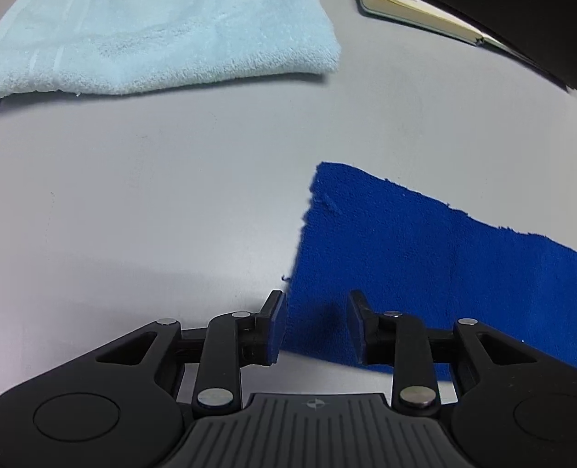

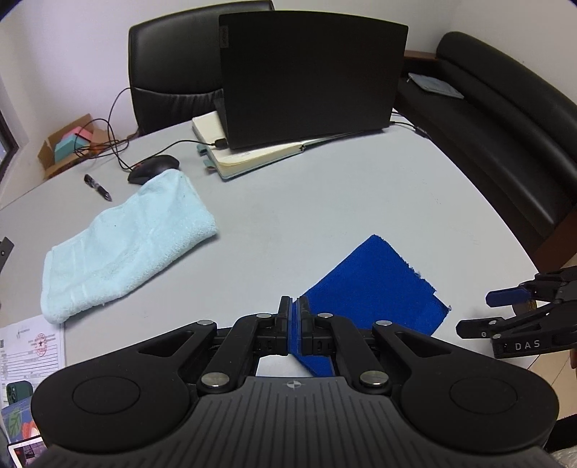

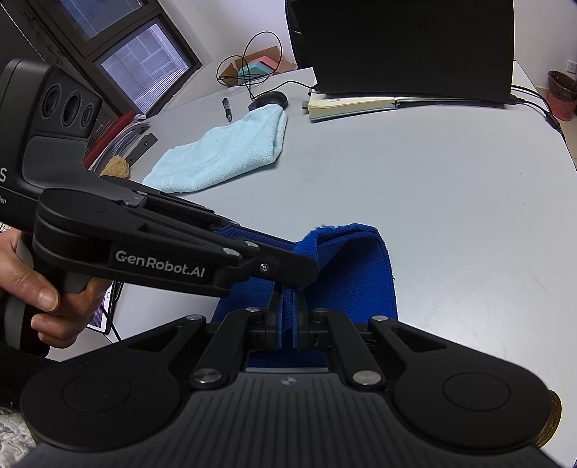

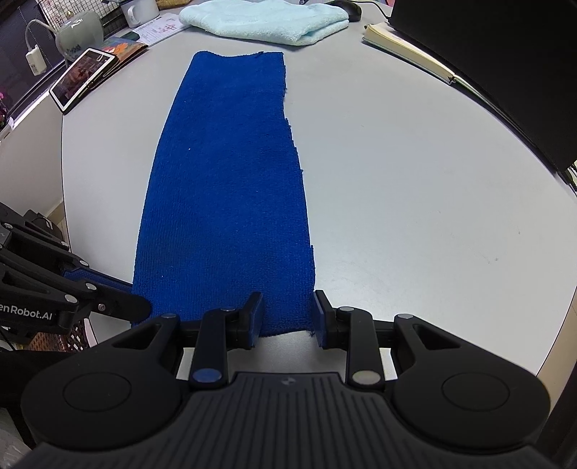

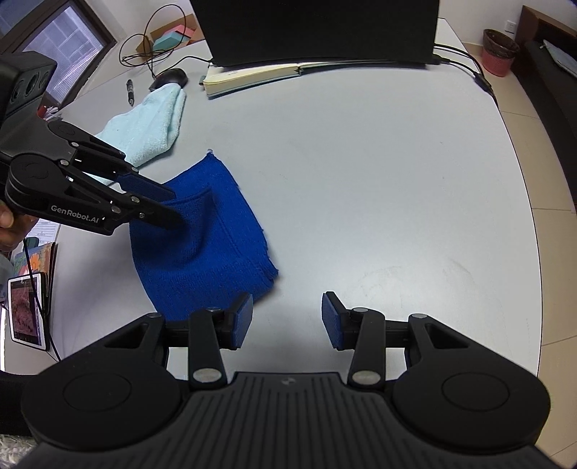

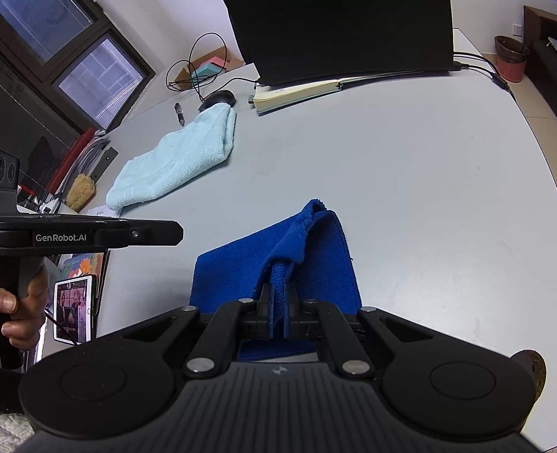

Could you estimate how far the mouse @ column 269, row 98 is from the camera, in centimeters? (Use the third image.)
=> 48.7
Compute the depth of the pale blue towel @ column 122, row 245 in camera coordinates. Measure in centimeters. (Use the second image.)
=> 32.8
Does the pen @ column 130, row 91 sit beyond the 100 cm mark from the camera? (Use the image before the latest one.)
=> No
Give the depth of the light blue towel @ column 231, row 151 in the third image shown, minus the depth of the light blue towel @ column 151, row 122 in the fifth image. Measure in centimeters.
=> 9.3
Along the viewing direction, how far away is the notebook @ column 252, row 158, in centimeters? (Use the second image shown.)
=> 41.0
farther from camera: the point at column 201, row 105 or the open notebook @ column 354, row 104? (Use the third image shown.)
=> point at column 201, row 105
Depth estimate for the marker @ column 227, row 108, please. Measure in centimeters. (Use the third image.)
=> 58.5
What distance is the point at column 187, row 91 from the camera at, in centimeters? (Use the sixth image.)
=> 64.9
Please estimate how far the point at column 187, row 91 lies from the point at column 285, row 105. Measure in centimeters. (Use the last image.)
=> 41.3
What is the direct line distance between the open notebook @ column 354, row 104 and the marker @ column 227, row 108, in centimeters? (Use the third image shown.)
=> 33.6
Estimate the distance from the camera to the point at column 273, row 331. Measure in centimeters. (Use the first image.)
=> 11.6
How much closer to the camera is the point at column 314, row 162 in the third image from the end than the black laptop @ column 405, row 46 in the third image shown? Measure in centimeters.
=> 6.1
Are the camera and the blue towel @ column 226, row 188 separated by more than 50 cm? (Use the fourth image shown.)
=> No
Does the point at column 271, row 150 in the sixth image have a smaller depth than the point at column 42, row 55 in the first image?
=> No
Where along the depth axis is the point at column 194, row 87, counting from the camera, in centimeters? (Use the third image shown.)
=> 141.3
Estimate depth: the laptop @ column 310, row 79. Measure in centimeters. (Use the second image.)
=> 35.4
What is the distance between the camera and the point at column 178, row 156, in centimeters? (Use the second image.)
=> 45.9
